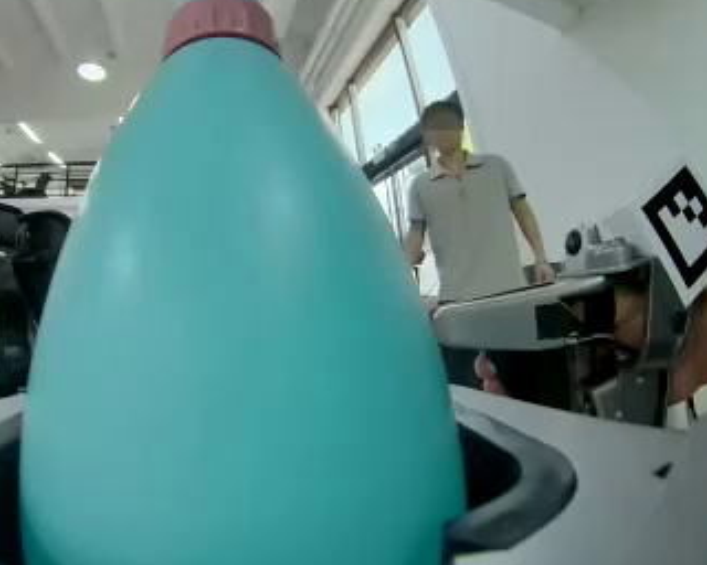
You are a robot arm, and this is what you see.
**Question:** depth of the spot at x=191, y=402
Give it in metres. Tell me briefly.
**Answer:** The spot at x=191, y=402 sits about 0.05 meters away.

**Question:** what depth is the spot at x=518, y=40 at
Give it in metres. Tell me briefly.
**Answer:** Looks like 2.32 meters.

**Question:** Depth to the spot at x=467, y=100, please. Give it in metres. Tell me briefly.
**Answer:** 2.96 meters or so.

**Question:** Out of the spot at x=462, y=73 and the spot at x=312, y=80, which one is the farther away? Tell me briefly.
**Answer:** The spot at x=312, y=80.

